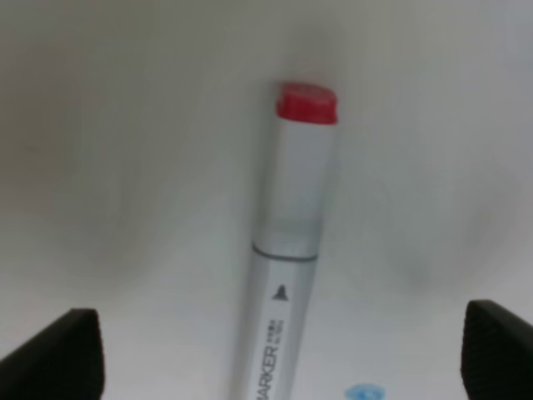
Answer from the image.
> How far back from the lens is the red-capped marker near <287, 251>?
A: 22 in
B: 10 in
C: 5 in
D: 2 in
C
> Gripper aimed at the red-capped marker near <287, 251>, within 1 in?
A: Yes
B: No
A
